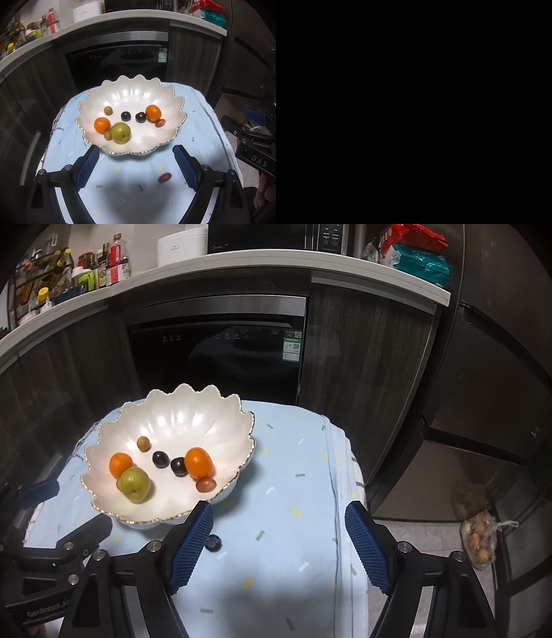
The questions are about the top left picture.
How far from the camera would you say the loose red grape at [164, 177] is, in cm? ~18.7 cm
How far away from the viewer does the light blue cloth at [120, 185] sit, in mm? ~189 mm
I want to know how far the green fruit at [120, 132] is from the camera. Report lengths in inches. ~9.0 in
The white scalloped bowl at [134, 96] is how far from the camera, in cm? ~36.2 cm
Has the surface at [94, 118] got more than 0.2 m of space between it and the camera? Yes
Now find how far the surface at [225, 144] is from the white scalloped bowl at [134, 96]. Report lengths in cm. ~33.6 cm
